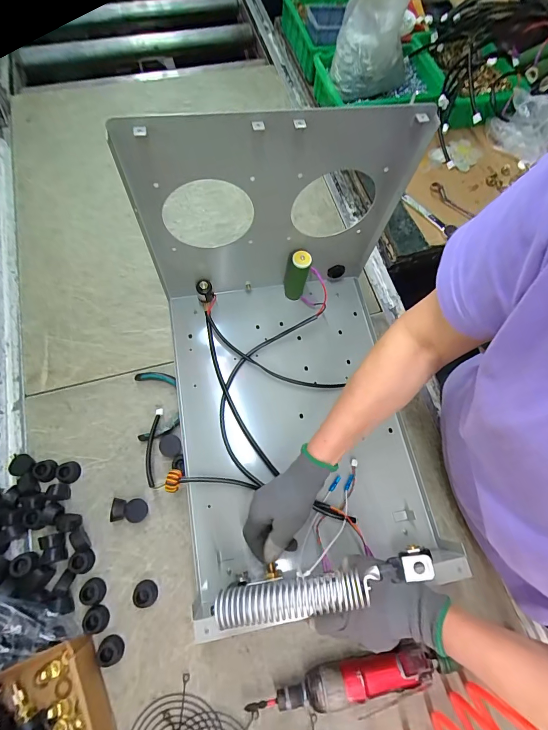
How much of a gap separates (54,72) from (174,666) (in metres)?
1.292

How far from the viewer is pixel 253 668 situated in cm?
44.0

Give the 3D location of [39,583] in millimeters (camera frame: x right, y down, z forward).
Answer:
(-293, 273, 439)

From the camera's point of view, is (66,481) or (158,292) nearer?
(66,481)

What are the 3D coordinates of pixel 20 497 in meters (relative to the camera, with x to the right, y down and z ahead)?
(-0.342, 0.179, 0.473)

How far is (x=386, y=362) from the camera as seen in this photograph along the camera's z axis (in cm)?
38.8

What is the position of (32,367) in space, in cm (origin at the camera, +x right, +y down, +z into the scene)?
(-38.5, 0.4, 55.9)

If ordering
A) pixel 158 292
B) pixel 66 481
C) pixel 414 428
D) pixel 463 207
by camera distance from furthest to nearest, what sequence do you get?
pixel 463 207, pixel 158 292, pixel 414 428, pixel 66 481

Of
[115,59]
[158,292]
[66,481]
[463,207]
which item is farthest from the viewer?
[115,59]

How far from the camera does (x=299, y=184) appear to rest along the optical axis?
41.4 centimetres

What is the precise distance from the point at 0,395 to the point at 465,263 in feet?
2.114

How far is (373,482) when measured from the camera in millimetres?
507

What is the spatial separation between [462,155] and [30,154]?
0.865 m

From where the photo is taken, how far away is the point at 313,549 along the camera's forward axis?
0.513m

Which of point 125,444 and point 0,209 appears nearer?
point 125,444

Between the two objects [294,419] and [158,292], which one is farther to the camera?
[158,292]

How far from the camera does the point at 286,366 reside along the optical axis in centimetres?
55.9

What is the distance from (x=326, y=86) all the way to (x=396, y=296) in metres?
0.470

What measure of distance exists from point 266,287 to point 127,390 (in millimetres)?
284

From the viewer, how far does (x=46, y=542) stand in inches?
18.07

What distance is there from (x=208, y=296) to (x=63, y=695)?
1.784 ft

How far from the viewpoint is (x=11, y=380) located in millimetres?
550

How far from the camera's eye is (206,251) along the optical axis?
50.0 cm
